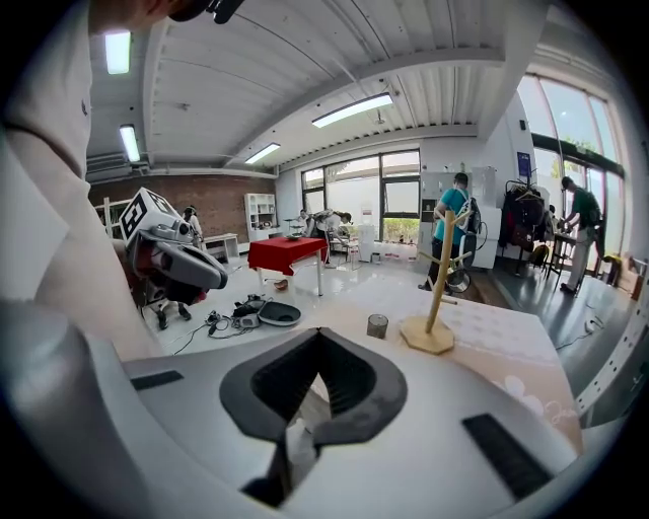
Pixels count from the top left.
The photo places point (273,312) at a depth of 1.57 meters.
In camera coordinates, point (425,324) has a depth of 0.39 meters.
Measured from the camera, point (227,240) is 3.72 meters away.
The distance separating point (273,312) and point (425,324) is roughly 1.51 meters.
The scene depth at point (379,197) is 3.48 meters.
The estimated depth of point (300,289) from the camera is 2.32 meters.
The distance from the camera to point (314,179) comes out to 4.41 meters.
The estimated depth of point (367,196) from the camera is 3.66 meters.
